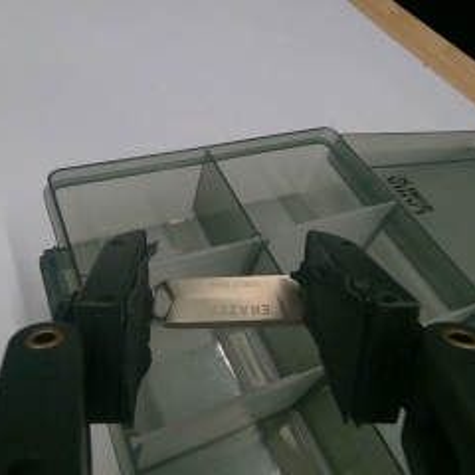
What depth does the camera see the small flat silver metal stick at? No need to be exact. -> 9 centimetres
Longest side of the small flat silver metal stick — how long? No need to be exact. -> 3 centimetres
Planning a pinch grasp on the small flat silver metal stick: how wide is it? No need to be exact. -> 1 centimetre
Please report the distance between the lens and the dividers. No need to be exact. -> 18 centimetres
